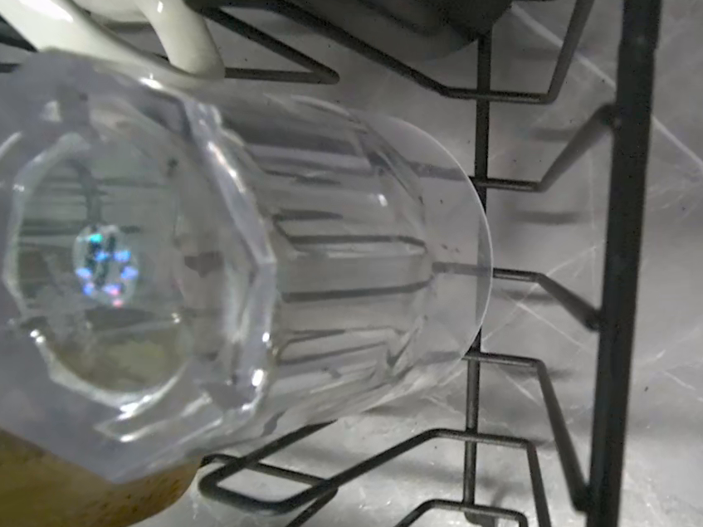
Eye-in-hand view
**Of pixel (102, 226) and pixel (672, 148), which lies nearer to the camera?**
pixel (102, 226)

**What distance is pixel (183, 192) from the camera at, in inches? Number only.**
4.2

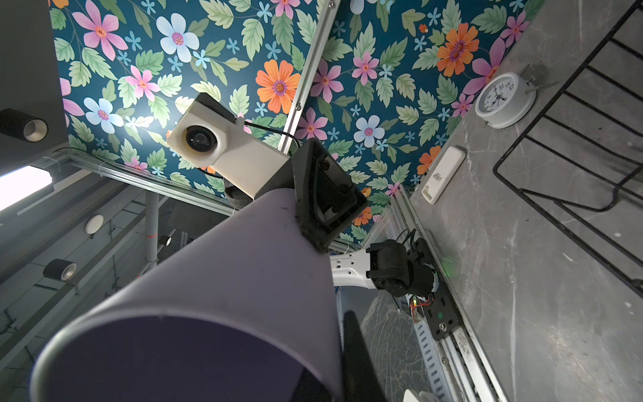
**Of pixel (408, 206) and pixel (285, 59), which lies nearer to the camera?**
pixel (285, 59)

**What distance is pixel (212, 112) from the camera at, in inches? Number only.**
6.7

